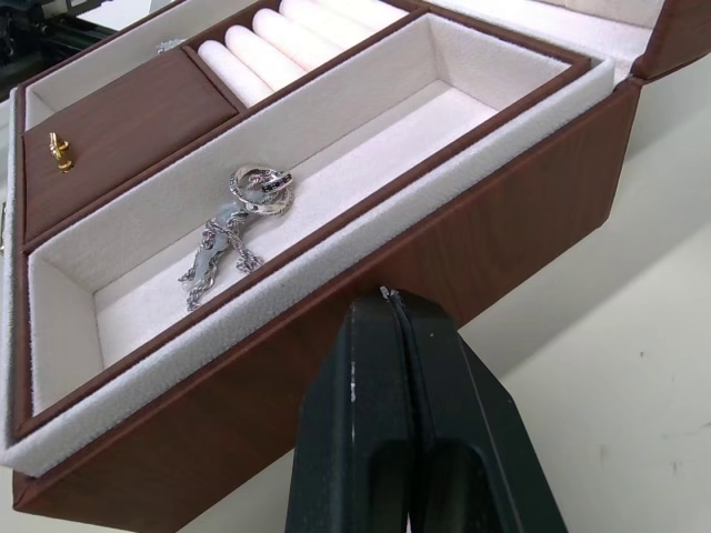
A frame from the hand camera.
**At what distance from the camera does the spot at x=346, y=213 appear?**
9.3 cm.

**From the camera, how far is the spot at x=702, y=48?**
10.1 cm.

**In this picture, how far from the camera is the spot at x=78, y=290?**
13.9 cm.

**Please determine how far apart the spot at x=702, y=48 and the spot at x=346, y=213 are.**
9.4 cm.

